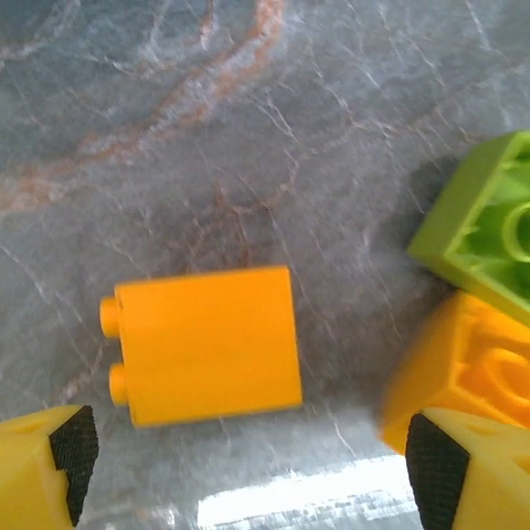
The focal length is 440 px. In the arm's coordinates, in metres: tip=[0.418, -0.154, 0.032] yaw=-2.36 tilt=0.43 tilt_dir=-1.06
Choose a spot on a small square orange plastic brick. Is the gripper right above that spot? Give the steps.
Small square orange plastic brick: at (476, 361)
Spot straight below the gripper: (250, 421)
Error right in the picture ~ 0.050 m
Error up in the picture ~ 0.012 m
Picture right, in the arm's axes = (cos(yaw), sin(yaw)) = (cos(-2.36), sin(-2.36)) = (-0.710, -0.704)
Picture up, in the arm's axes = (-sin(yaw), cos(yaw)) = (0.704, -0.710)
Move = error right * picture right + error up * picture up = 0.050 * (-0.710, -0.704) + 0.012 * (0.704, -0.710) = (-0.027, -0.044) m
Goal = tip + move = (0.418, -0.154) + (-0.027, -0.044) = (0.391, -0.198) m
Length of the move = sqrt((-0.027)**2 + (-0.044)**2) = 0.052 m
Lined up (within 0.02 m)? 0.052 >= 0.02, so no
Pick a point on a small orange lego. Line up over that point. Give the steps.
Small orange lego: at (209, 339)
Spot straight below the gripper: (250, 421)
Error right in the picture ~ -0.009 m
Error up in the picture ~ 0.019 m
Picture right, in the arm's axes = (cos(yaw), sin(yaw)) = (cos(-2.36), sin(-2.36)) = (-0.710, -0.704)
Picture up, in the arm's axes = (-sin(yaw), cos(yaw)) = (0.704, -0.710)
Move = error right * picture right + error up * picture up = -0.009 * (-0.710, -0.704) + 0.019 * (0.704, -0.710) = (0.020, -0.007) m
Goal = tip + move = (0.418, -0.154) + (0.020, -0.007) = (0.438, -0.161) m
Length of the move = sqrt(0.020**2 + (-0.007)**2) = 0.021 m
Lined up to begin with (within 0.02 m)? 0.021 >= 0.02, so no
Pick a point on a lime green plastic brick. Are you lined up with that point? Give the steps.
Lime green plastic brick: at (512, 231)
Spot straight below the gripper: (250, 421)
Error right in the picture ~ 0.056 m
Error up in the picture ~ 0.041 m
Picture right, in the arm's axes = (cos(yaw), sin(yaw)) = (cos(-2.36), sin(-2.36)) = (-0.710, -0.704)
Picture up, in the arm's axes = (-sin(yaw), cos(yaw)) = (0.704, -0.710)
Move = error right * picture right + error up * picture up = 0.056 * (-0.710, -0.704) + 0.041 * (0.704, -0.710) = (-0.011, -0.069) m
Goal = tip + move = (0.418, -0.154) + (-0.011, -0.069) = (0.407, -0.223) m
Length of the move = sqrt((-0.011)**2 + (-0.069)**2) = 0.070 m
Lined up (within 0.02 m)? 0.070 >= 0.02, so no
